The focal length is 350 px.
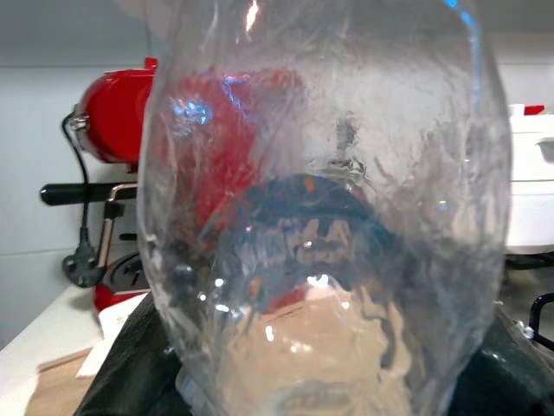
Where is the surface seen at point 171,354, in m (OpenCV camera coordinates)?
(-0.020, 0.027, 0.064)

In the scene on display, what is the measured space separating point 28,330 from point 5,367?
0.244 ft

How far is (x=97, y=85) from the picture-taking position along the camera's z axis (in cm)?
42.2

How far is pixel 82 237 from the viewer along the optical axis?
45.3 cm

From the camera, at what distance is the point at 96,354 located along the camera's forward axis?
0.330 metres

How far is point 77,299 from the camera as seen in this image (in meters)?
0.475

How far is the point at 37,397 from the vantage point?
282 millimetres

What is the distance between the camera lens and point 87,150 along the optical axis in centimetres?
43.3

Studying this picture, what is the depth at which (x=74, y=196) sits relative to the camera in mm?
432

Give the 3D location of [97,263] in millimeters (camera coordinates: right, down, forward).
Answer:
(-227, 69, 434)

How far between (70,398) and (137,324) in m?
0.280

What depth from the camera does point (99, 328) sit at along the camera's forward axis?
387 millimetres

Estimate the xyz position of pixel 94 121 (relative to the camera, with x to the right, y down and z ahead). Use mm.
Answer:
(-221, -102, 416)

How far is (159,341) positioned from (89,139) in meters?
0.428

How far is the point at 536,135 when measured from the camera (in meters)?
0.426
